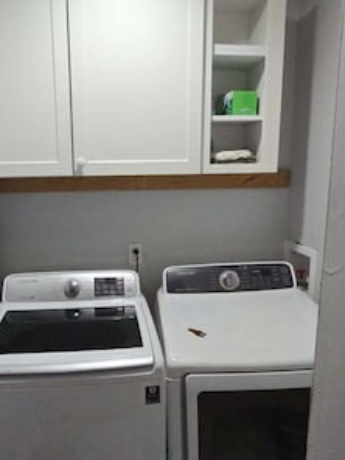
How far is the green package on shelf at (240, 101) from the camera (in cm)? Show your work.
Edge pixels: (222, 102), (258, 102)
True size ~ 14.4 cm
Size in pixels = 258 - 222 = 36 px
Focal length ~ 370 px
Depth = focal length * true size / size in pixels = 370 * 14.4 / 36 = 148.0 cm
